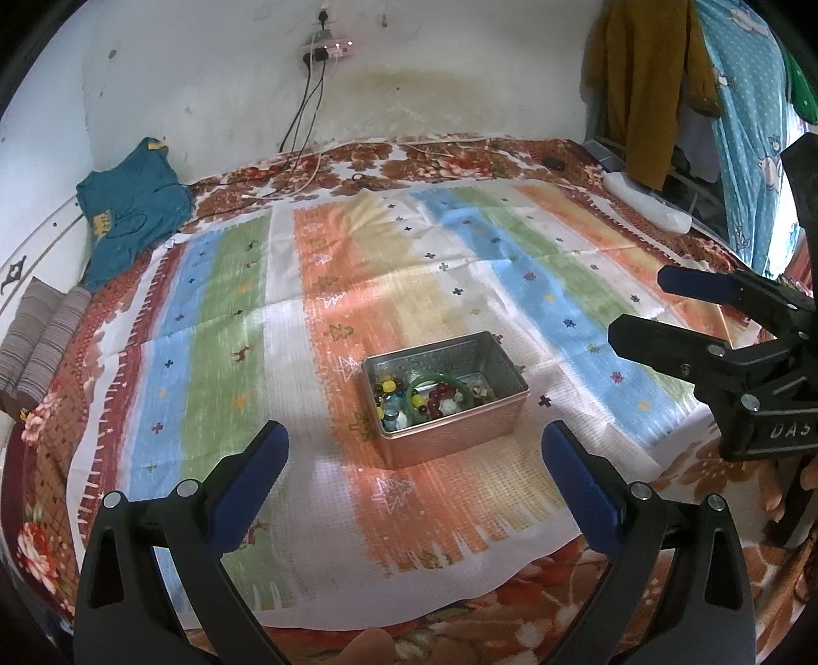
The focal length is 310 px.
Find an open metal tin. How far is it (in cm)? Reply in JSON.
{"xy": [453, 438], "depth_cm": 27.6}
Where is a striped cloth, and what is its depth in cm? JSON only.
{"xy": [230, 328], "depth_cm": 40.4}
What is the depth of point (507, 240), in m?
0.605
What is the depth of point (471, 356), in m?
0.353
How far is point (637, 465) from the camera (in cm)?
24.7
